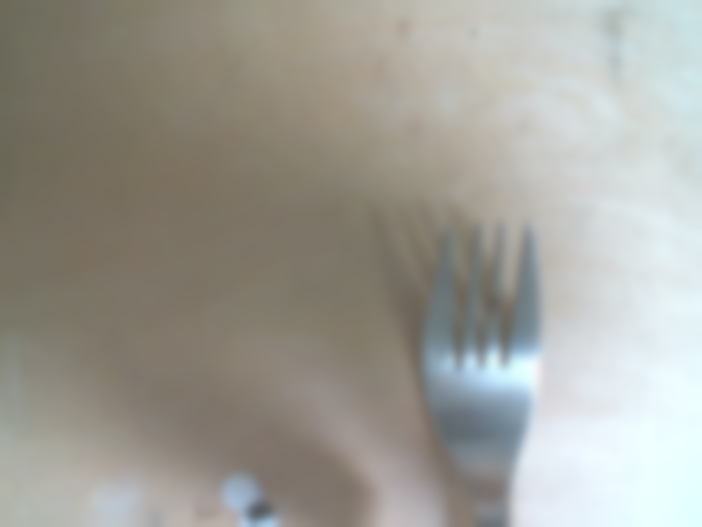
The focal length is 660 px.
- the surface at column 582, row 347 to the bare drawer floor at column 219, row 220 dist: 9.2 centimetres
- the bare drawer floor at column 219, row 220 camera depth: 15.9 centimetres
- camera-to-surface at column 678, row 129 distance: 15.9 centimetres
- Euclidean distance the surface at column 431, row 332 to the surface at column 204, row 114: 7.4 centimetres
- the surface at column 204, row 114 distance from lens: 15.9 centimetres
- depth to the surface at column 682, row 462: 16.1 centimetres
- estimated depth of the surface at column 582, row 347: 16.0 centimetres
